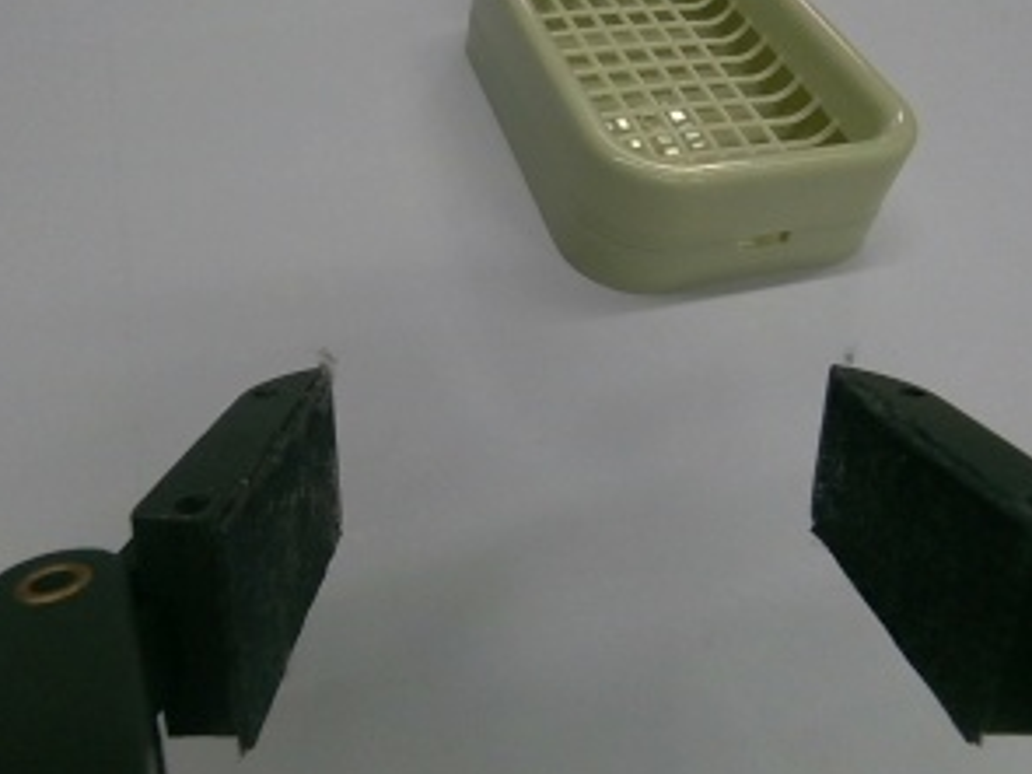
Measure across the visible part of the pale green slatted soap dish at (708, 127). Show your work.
True span ~ 10.1 cm
Edge pixels: (502, 122), (914, 122)
Apparent span = 914 - 502 = 412 px
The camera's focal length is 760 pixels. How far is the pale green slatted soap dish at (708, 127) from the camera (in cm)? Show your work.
Distance from the camera = focal length * true span / apparent span = 760 * 10.1 / 412 = 18.6 cm
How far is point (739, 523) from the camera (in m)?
0.149
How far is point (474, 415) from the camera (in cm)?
15.8
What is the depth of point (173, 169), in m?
0.194
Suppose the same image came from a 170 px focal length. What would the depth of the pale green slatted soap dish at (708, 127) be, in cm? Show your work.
Distance from the camera = focal length * true span / apparent span = 170 * 10.1 / 412 = 4.2 cm
